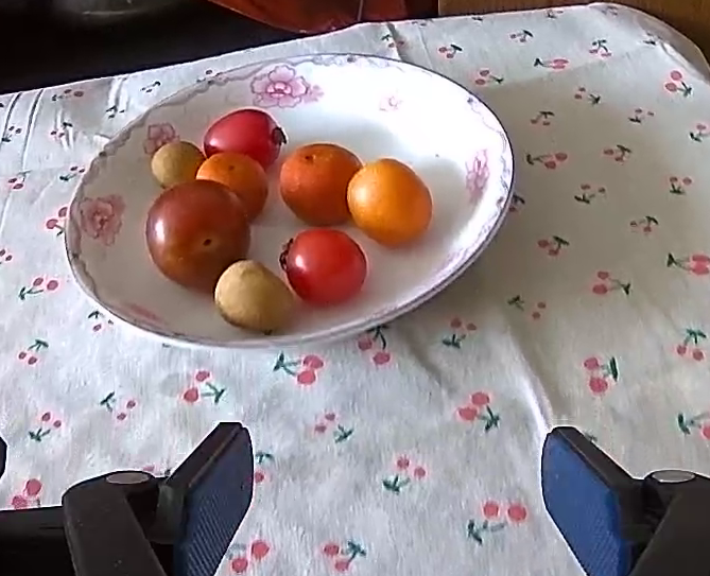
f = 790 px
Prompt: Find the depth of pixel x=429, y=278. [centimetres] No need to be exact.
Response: 28 centimetres

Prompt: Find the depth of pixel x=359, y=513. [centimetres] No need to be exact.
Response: 24 centimetres

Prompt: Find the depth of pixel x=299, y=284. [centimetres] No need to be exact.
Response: 28 centimetres

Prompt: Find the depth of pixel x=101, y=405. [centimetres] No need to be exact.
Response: 28 centimetres

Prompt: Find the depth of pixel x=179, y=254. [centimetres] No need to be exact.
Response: 28 centimetres

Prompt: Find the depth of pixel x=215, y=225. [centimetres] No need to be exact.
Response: 28 centimetres

